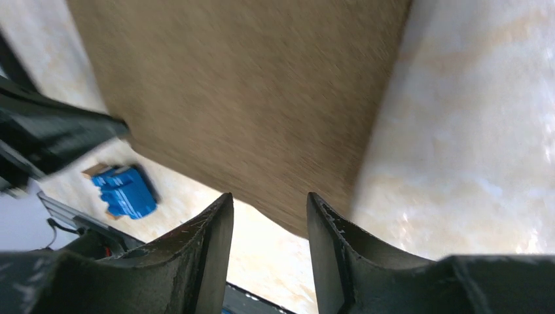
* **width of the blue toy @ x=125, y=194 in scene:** 45mm
